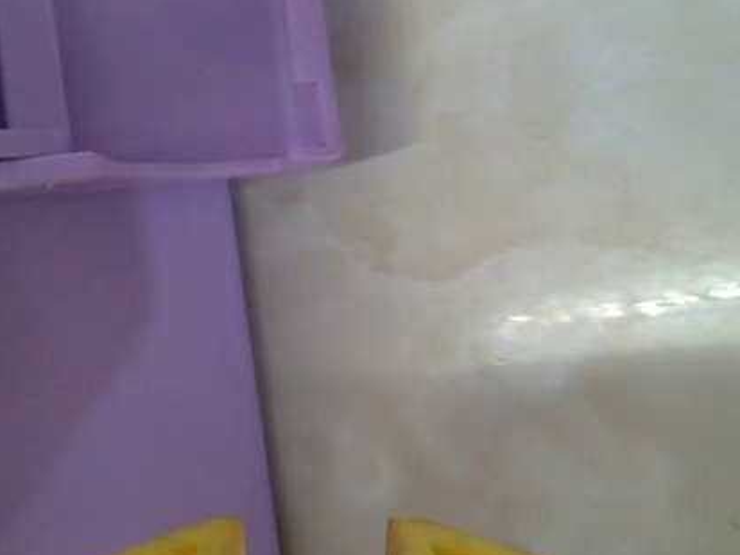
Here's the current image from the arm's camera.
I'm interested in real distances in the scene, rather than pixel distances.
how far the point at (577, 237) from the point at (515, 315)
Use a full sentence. The 3D distance between the point at (577, 237) and the point at (515, 315) comes to 0.015 m.
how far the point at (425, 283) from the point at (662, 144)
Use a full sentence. The 3D distance between the point at (425, 283) and the point at (662, 144) comes to 0.040 m.
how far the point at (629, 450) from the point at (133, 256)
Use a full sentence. The 3D distance between the point at (629, 450) and the point at (133, 256) comes to 0.079 m.
